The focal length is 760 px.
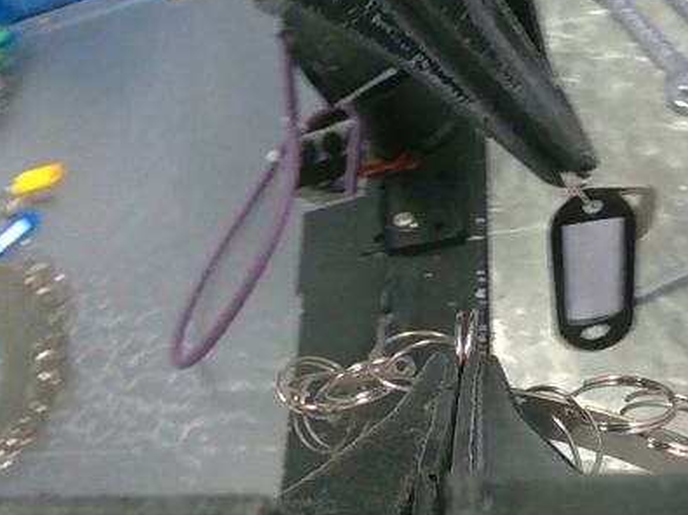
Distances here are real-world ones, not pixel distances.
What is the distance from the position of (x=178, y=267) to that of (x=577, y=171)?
0.43 metres

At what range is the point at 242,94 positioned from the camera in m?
0.63

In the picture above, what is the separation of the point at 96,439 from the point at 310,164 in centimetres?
22.5

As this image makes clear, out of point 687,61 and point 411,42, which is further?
point 687,61

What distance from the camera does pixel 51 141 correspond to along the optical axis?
0.72 metres

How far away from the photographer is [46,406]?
54.3 centimetres

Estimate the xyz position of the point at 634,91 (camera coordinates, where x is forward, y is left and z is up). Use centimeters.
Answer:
(45.8, -18.4, 10.6)

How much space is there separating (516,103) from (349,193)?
1.202ft

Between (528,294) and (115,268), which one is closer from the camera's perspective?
(528,294)

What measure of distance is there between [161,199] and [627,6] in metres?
0.37

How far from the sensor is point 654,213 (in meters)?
0.41

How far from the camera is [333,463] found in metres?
0.09

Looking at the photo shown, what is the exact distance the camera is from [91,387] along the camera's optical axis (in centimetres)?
53.6

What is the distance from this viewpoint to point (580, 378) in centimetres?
37.7

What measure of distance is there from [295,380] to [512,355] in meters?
0.13

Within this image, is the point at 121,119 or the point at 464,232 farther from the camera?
the point at 121,119

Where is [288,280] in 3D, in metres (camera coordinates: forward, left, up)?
(0.504, 0.033, -0.015)

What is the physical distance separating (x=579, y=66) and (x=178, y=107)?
337 millimetres

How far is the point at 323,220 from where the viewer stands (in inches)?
20.30

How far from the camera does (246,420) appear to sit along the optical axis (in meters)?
0.46

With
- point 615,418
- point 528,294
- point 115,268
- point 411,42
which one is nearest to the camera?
point 411,42

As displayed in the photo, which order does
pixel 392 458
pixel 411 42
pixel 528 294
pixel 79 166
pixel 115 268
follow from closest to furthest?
pixel 392 458
pixel 411 42
pixel 528 294
pixel 115 268
pixel 79 166

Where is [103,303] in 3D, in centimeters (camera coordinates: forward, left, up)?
(57.5, 16.5, -3.3)
